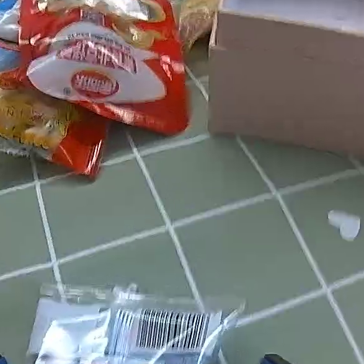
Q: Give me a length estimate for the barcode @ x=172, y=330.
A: 0.033 metres.
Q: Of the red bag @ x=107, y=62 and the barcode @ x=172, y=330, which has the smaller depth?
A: The barcode, I think.
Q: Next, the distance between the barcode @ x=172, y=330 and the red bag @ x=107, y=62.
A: 0.148 metres or so.
